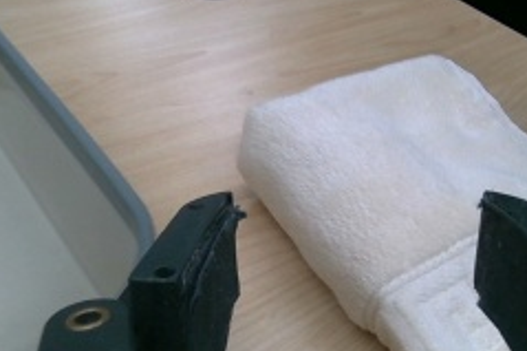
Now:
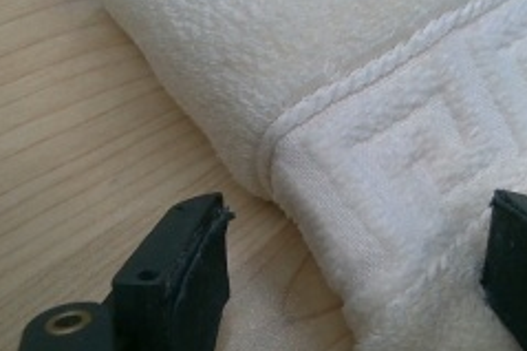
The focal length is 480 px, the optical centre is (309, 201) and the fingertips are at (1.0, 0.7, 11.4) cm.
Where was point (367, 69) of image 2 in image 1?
[425, 264]
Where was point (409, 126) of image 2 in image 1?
[448, 295]
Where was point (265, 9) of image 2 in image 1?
[374, 232]
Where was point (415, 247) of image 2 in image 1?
out of view
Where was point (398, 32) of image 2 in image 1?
[441, 246]
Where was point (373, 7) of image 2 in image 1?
[429, 234]
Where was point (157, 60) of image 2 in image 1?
[305, 250]
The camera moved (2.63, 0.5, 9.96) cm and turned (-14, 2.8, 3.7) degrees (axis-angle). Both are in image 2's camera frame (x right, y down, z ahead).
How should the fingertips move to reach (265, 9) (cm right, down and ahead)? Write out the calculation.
Match in image 1: (374, 232)
Lens distortion: small
Corrected for the turn = (374, 232) rotated by (14, -2.8, -3.7) degrees = (349, 110)
Disparity in y = 110 − 9 = 101 px
Pixels from centre = 110 − 201 = -91 px
Depth = (focal length × move down − pixels from centre × move ahead) / disparity = (480 × 0.5 − (-91) × 9.96) / 101 = (240 − (-906.36)) / 101 = 1146.36 / 101 = 11.4 cm
Right of the camera = (x − centre x) × depth / focal length = (265 − 309) × 11.4 / 480 = -1.0 cm
Down from the camera = (y − centre y) × depth / focal length = (9 − 201) × 11.4 / 480 = -4.6 cm
Offset = (right, down, depth) − fingertips = (-1.0, -4.6, 11.4) − (1.0, 0.7, 11.4) = (-2.0, -5.3, 0.0) cm
Between the fingers? no
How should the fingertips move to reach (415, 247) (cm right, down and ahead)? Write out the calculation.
Match in image 1: out of view, so can't triangulate
Depth by eye ≈ 9.1 cm
Right of the camera = (x − centre x) × depth / focal length = (415 − 309) × 9.1 / 480 = 2.0 cm
Down from the camera = (y − centre y) × depth / focal length = (247 − 201) × 9.1 / 480 = 0.9 cm
Offset = (right, down, depth) − fingertips = (2.0, 0.9, 9.1) − (1.0, 0.7, 11.4) = (1.0, 0.2, -2.3) cm
Between the fingers? yes
